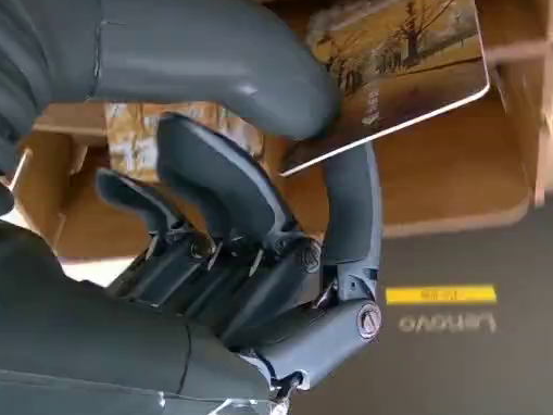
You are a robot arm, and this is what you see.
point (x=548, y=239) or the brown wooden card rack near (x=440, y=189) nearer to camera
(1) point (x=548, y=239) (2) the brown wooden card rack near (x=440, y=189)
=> (2)
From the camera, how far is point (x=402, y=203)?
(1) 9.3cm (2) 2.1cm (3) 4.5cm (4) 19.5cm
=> (4)
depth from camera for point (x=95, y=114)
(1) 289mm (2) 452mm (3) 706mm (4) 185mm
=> (4)
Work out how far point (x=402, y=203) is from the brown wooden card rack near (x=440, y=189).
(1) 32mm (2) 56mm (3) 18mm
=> (3)
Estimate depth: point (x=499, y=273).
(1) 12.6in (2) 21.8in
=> (1)
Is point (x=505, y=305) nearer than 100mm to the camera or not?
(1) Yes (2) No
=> (2)
